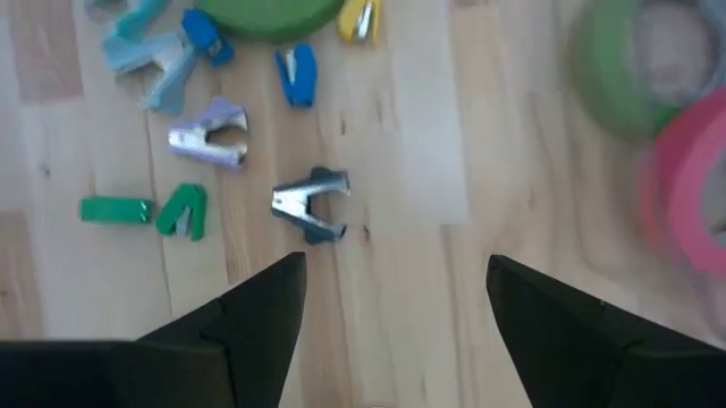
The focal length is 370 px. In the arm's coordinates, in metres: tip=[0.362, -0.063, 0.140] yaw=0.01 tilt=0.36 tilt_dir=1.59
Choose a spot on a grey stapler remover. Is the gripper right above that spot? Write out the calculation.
Grey stapler remover: pixel (294, 201)
Going straight down, the gripper lands at: (380, 233)
Error right in the image ≈ -0.058 m
Error up in the image ≈ 0.023 m
Image right, in the arm's axes = (cos(yaw), sin(yaw)) = (cos(0.01), sin(0.01)) = (1.000, 0.010)
Image up, in the arm's axes = (-sin(yaw), cos(yaw)) = (-0.010, 1.000)
Move = error right × image right + error up × image up = -0.058 × (1.000, 0.010) + 0.023 × (-0.010, 1.000) = (-0.058, 0.022) m
Target = tip + move = (0.362, -0.063) + (-0.058, 0.022) = (0.304, -0.041) m
Length of the move = √((-0.058)² + 0.022²) = 0.062 m
Lined up (within 0.02 m)? 0.062 ≥ 0.02, so no
